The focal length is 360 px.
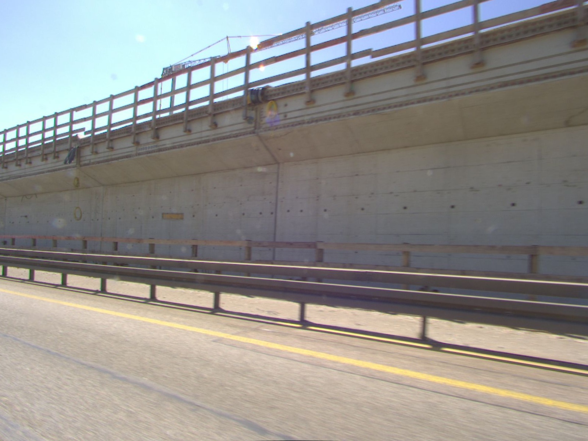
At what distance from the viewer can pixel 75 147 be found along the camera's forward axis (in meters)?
15.2

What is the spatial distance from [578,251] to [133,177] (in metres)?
14.2

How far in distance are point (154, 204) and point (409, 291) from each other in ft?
34.9

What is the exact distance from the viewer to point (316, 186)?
1027cm

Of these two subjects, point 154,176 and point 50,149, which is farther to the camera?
point 50,149

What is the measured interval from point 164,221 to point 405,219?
9.16m

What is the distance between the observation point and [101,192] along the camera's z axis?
53.4 feet

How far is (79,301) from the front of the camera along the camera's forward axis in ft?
25.6

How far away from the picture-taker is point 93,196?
1661 cm

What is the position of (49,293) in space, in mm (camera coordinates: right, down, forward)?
(-5931, 1704, 8751)

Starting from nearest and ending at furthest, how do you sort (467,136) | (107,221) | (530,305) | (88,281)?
1. (530,305)
2. (467,136)
3. (88,281)
4. (107,221)

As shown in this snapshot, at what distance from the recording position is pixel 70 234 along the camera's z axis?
17653mm

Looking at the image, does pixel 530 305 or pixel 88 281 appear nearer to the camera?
pixel 530 305

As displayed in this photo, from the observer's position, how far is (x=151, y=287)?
26.8ft

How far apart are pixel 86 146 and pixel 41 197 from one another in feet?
22.9

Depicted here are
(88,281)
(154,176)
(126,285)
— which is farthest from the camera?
(154,176)

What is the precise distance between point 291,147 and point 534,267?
6.40 meters

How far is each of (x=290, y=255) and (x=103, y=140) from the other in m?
9.18

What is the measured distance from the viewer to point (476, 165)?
812 centimetres

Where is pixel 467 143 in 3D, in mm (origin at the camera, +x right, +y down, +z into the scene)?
(3953, -1672, 8231)

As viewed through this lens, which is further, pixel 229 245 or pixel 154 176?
pixel 154 176

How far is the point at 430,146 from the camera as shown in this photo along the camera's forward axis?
28.5ft

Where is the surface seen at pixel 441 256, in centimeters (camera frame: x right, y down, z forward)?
(345, 82, 844)
